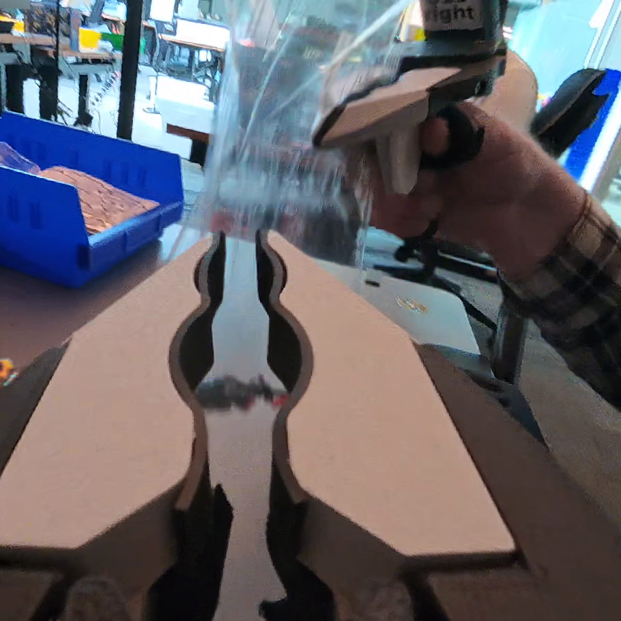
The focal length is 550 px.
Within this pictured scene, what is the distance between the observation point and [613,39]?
463.4cm

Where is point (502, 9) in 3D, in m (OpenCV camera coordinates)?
(0.119, -0.194, 0.366)

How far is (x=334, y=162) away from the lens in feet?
0.91

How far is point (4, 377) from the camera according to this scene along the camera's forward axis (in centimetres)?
22.7

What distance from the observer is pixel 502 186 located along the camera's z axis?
35.9cm

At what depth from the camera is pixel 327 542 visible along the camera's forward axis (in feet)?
0.23

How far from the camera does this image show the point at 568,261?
0.40m

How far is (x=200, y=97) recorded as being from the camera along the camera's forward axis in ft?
11.00

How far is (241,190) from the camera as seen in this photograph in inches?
9.36

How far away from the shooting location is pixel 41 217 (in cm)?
45.8

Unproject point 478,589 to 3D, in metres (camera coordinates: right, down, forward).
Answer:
(0.017, 0.030, 0.064)
